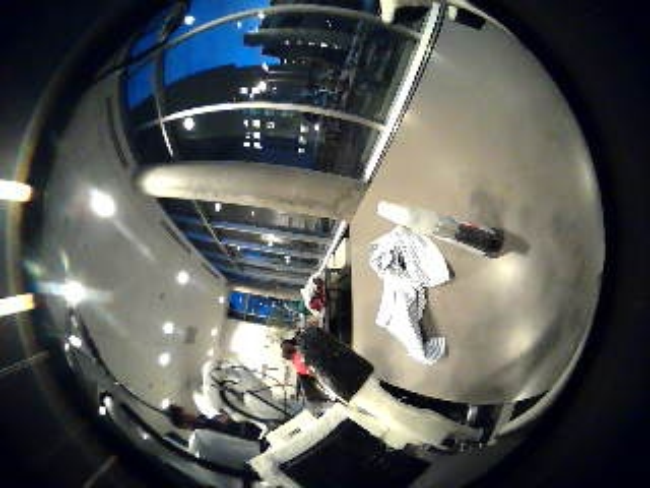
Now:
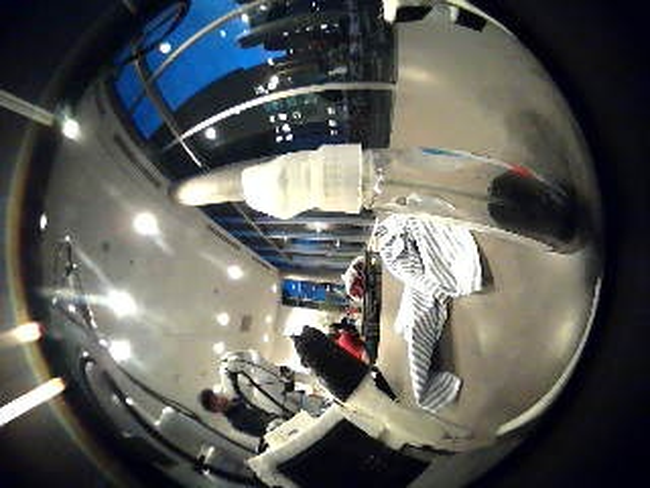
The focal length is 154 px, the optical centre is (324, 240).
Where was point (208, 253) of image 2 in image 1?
[158, 252]
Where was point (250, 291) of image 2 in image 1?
[198, 300]
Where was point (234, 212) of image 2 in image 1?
[192, 212]
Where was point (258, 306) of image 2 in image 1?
[205, 316]
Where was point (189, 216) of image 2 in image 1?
[146, 208]
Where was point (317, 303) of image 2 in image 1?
[265, 319]
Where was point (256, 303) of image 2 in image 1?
[203, 314]
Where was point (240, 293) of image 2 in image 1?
[187, 302]
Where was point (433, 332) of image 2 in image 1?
[417, 312]
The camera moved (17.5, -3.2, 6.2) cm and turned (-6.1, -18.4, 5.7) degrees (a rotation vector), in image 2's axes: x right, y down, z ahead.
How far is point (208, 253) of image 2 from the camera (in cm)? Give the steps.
Same point in image 1: (158, 252)
Lens distortion: too large to triangulate
Estimated depth ≈ 330.6 cm
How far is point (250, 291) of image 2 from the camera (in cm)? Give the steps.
Same point in image 1: (198, 300)
Lens distortion: too large to triangulate
Estimated depth ≈ 489.4 cm
